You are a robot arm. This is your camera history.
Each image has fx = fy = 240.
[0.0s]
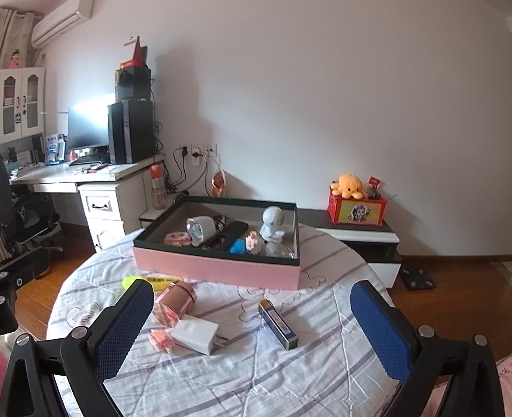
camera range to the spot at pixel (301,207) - 60.2 inches
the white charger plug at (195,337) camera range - 9.5 inches
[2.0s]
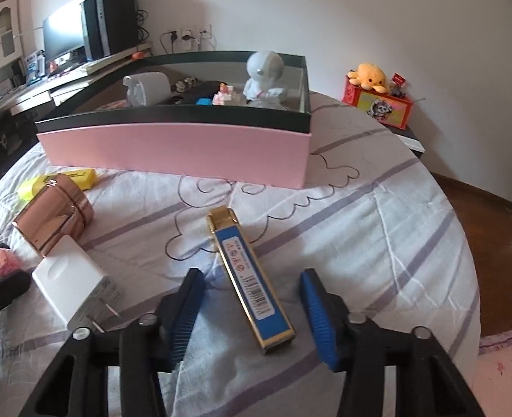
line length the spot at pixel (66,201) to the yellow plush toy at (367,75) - 45.8 inches
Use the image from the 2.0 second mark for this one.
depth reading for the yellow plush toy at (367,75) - 34.3 inches
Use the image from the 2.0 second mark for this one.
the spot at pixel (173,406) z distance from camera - 2.8 inches
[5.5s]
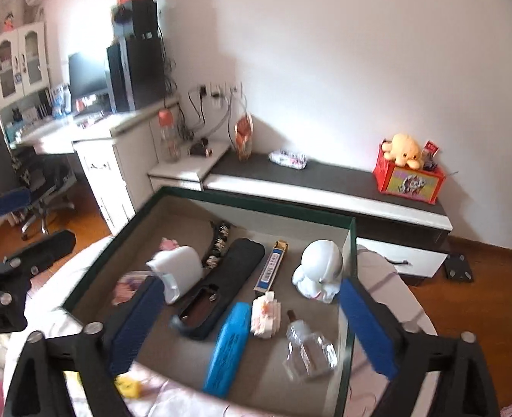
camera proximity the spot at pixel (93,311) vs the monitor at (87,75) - the spot at pixel (93,311)
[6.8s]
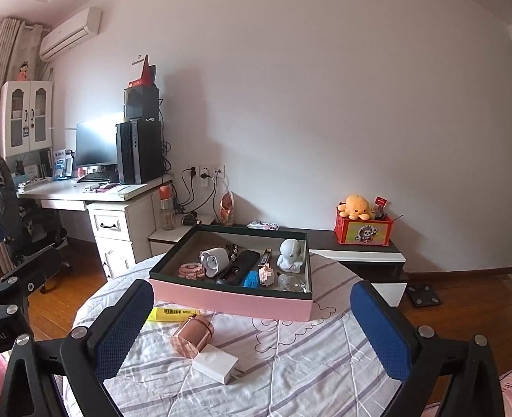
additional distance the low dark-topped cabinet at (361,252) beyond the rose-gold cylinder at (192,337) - 36.9 inches
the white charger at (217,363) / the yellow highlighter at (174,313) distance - 5.0 inches
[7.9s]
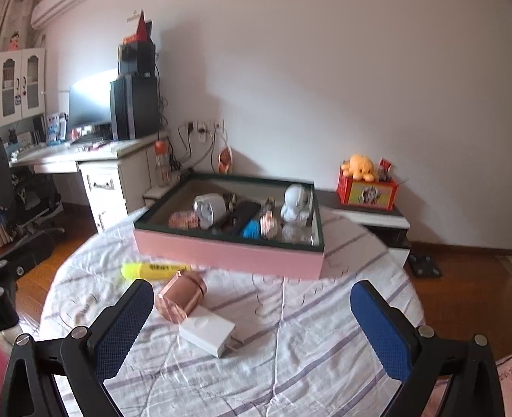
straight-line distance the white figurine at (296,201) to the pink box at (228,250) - 6.5 inches
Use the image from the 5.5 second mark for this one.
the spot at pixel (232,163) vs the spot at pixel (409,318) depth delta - 37.5 inches
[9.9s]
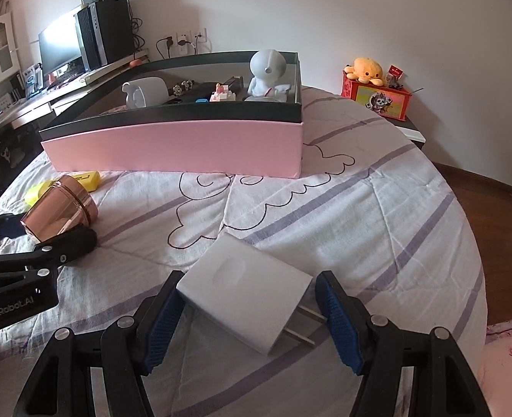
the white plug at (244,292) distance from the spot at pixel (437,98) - 62.8 inches
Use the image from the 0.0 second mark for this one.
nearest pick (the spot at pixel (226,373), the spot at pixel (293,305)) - the spot at pixel (226,373)
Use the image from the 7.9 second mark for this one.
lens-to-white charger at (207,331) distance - 8.5 inches
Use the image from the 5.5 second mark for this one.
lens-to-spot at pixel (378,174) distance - 41.5 inches
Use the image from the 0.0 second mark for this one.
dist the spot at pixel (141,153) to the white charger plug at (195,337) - 51.2 inches
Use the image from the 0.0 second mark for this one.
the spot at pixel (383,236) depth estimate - 46.3 inches
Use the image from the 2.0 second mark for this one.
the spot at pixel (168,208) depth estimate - 6.1 inches
